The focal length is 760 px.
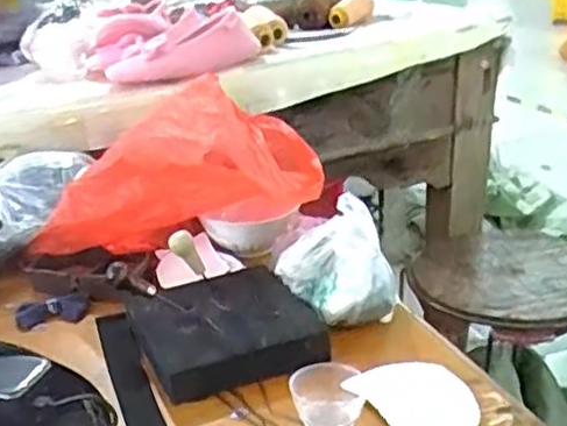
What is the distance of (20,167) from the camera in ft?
2.976

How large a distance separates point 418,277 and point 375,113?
27.7 centimetres

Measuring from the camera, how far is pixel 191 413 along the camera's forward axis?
605 mm

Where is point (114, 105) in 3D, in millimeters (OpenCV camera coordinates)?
(-225, -144, 1013)

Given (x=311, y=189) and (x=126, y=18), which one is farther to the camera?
(x=126, y=18)

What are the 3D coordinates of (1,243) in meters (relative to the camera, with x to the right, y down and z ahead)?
(-0.307, 0.033, 0.806)

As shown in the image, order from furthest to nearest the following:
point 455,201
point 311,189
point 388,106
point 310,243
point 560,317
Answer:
point 455,201
point 388,106
point 560,317
point 311,189
point 310,243

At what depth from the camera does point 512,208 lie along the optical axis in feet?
6.881

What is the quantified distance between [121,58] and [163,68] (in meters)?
0.062

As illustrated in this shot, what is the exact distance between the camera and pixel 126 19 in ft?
3.581

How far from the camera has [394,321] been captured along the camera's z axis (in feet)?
2.369

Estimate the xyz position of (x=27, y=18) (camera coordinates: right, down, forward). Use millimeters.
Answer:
(-425, -324, 1256)

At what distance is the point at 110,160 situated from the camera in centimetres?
79.6

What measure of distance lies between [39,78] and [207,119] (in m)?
0.444

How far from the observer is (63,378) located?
59.8 centimetres

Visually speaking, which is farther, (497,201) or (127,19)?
(497,201)

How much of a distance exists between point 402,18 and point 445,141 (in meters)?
0.223

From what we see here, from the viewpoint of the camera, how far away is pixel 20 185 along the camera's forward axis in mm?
893

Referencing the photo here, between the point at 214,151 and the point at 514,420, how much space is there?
1.215 feet

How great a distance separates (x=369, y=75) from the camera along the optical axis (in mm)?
1175

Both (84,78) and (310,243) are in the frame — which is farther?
(84,78)

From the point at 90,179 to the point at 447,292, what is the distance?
0.514 m

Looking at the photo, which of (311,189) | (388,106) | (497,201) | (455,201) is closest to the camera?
(311,189)
